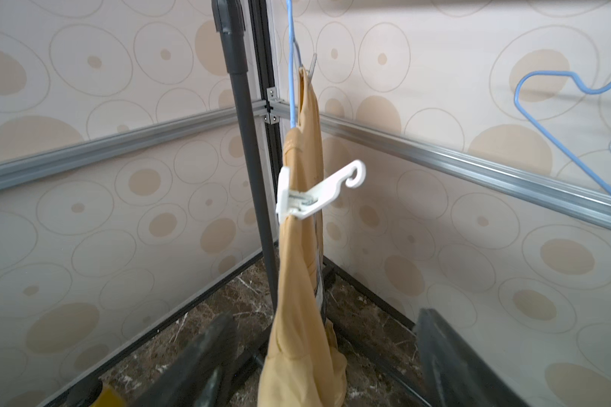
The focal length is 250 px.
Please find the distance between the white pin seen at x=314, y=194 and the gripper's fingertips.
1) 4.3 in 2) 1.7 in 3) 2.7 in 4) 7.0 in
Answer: 3
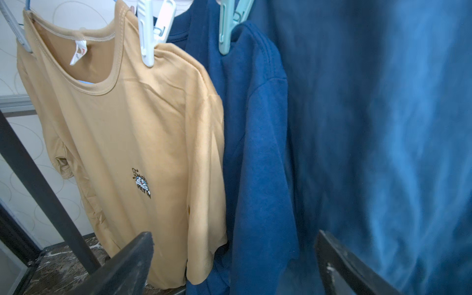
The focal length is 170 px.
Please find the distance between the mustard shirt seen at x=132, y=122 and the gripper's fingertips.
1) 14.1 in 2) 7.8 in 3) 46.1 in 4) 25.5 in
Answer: 2
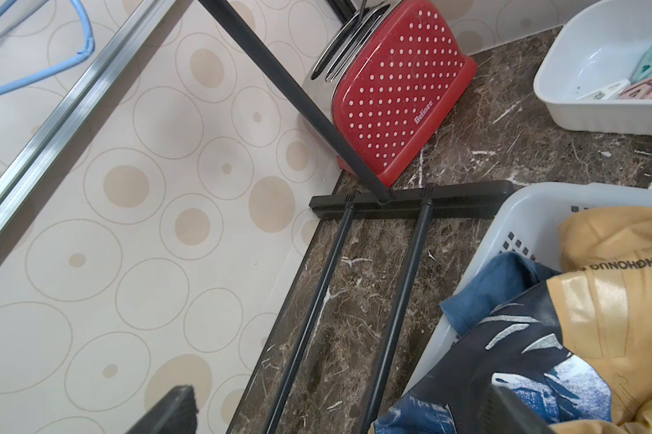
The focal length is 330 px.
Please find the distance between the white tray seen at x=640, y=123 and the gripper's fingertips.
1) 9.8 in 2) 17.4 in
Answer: 2
